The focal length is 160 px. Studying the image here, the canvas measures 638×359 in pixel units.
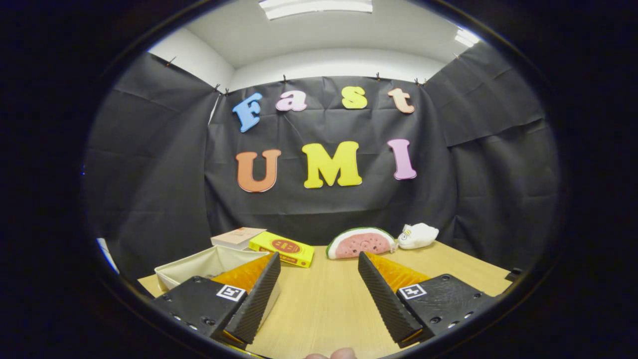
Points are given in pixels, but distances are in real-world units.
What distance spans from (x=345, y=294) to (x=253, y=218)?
823 millimetres

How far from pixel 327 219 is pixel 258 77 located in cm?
153.9

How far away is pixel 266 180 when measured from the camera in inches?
39.61

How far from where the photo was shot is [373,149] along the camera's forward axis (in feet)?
3.28

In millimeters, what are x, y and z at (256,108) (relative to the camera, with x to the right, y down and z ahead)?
(-527, -653, 1050)

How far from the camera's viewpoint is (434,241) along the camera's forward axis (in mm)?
657

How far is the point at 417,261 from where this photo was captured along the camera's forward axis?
49.5 cm

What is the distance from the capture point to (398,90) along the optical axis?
101.1 cm

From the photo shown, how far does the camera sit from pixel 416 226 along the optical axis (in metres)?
0.65

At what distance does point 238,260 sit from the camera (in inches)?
14.41

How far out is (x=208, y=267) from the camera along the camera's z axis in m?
0.32

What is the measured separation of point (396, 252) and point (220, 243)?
80.1cm

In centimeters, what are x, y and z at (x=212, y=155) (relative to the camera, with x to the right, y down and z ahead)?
(-85.4, -23.4, 99.8)

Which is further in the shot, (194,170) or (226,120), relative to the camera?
(226,120)

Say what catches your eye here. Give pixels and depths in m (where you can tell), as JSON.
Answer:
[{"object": "beige book", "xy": [238, 237], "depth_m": 0.641}, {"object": "cream fabric storage box", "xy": [199, 264]}, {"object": "yellow box", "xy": [282, 248], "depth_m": 0.603}, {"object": "wooden table", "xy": [319, 304]}, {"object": "watermelon-slice plush", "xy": [360, 243], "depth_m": 0.627}, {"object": "small white plush", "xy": [417, 235], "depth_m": 0.604}]

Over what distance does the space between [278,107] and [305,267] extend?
1.16 metres

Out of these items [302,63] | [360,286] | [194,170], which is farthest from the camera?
[302,63]

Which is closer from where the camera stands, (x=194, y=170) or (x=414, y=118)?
(x=194, y=170)
